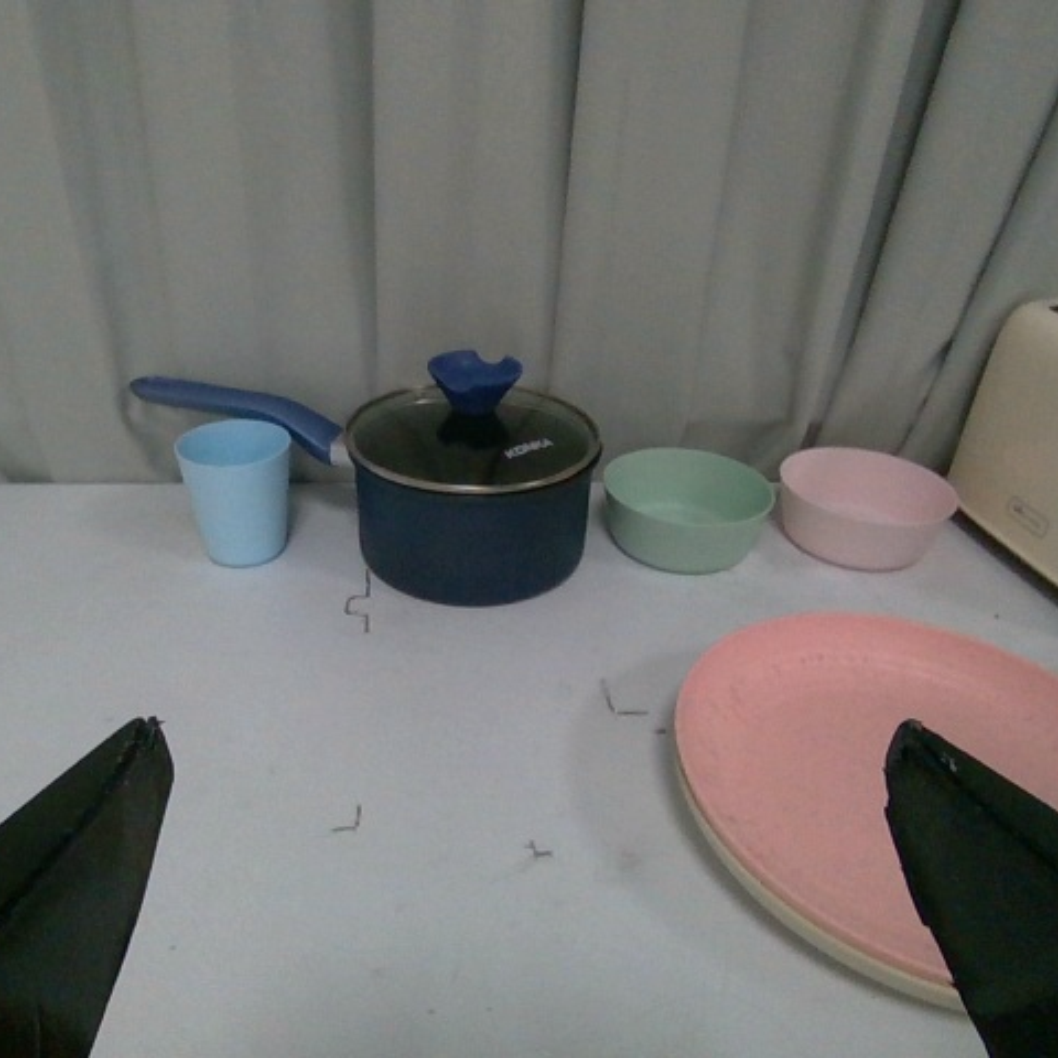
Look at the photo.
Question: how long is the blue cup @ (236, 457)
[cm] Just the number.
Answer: 10.2

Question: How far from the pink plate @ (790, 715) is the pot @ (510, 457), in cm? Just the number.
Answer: 21.8

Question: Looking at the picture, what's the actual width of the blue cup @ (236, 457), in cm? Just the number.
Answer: 6.3

